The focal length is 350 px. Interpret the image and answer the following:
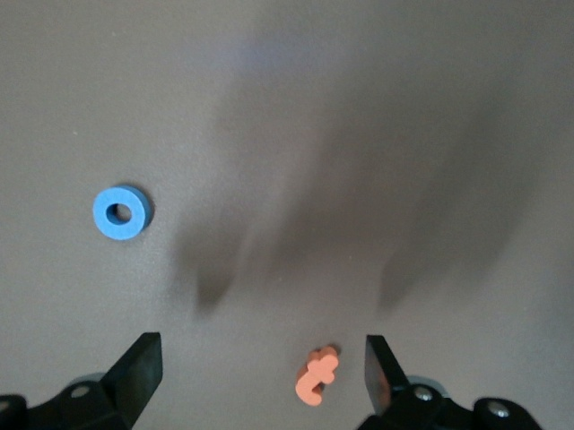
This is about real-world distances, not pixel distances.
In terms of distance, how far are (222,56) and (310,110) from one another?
0.153 ft

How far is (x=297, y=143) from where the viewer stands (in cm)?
16.5

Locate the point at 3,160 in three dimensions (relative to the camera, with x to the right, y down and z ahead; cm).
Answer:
(-13.7, -2.7, 16.4)

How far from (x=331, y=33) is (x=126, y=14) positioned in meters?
0.092

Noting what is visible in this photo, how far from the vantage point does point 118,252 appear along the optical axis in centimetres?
17.3

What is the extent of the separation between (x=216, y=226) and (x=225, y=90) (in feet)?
0.212

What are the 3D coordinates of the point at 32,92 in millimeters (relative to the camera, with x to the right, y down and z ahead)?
(-118, -57, 159)

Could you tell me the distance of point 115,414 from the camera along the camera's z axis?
9.2cm

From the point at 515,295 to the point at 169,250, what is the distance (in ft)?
0.592

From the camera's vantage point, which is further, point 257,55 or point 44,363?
point 44,363

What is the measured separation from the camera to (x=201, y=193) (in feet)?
0.553

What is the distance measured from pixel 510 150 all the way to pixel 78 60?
0.680 ft

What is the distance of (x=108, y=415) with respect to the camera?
9.2cm

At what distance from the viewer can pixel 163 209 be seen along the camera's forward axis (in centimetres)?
17.0

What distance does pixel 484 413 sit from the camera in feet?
0.310

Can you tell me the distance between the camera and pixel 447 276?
17.8 cm

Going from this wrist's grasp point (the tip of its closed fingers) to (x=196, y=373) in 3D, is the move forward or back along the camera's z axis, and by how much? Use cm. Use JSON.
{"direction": "forward", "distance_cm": 2.3}

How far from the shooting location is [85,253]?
0.173 m

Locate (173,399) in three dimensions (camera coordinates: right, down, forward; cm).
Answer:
(-6.4, 10.1, 19.0)

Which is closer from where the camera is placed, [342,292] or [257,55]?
[257,55]

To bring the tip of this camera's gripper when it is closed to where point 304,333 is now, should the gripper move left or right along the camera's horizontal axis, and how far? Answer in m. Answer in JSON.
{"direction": "right", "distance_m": 0.019}

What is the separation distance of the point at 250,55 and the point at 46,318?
6.64 inches

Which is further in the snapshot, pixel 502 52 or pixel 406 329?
pixel 406 329

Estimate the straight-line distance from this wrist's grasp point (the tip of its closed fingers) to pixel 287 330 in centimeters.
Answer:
2.1

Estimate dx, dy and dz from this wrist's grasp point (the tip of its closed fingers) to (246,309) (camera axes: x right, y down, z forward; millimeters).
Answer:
(-12, -11, 16)
